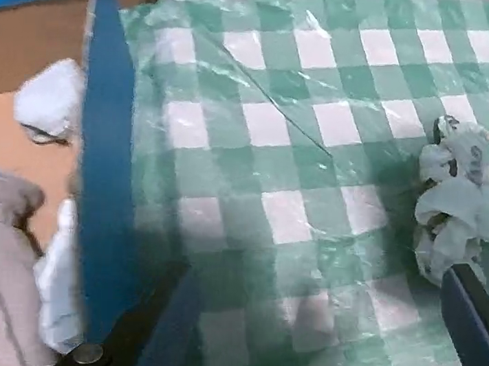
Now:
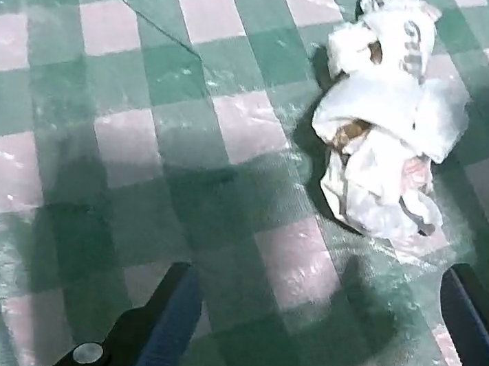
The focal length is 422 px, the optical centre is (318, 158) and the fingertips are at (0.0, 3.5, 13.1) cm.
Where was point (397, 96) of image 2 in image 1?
[465, 197]
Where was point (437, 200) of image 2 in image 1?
[484, 268]
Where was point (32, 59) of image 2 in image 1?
[211, 142]
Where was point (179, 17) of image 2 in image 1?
[315, 124]
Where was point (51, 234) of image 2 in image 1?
[234, 272]
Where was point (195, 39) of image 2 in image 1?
[327, 143]
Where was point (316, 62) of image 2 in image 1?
[408, 167]
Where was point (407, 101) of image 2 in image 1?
[471, 200]
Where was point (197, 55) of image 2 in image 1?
[329, 155]
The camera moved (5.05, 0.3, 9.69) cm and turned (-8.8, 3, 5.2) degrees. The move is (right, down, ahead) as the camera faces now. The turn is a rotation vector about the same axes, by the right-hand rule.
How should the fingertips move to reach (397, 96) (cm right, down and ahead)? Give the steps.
Same point in image 1: (465, 197)
Lens distortion: too large to triangulate
Depth: about 17.2 cm
Right of the camera = (x - centre x) * depth / focal length = (397 - 318) * 17.2 / 422 = 3.2 cm
Down from the camera = (y - centre y) * depth / focal length = (96 - 158) * 17.2 / 422 = -2.5 cm
From the fingertips = (right, down, depth) - fingertips = (3.2, -2.5, 17.2) - (0.0, 3.5, 13.1) = (3.2, -6.0, 4.1) cm
Would closing now pinch that exact spot? no
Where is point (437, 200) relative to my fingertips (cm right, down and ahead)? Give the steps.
Same point in image 1: (484, 268)
Lens distortion: too large to triangulate
Depth: about 20.7 cm
Right of the camera: about 6.0 cm
Down from the camera: about 2.1 cm
From the fingertips = (right, down, depth) - fingertips = (6.0, 2.1, 20.7) - (0.0, 3.5, 13.1) = (6.0, -1.4, 7.6) cm
Would closing now pinch that exact spot? no
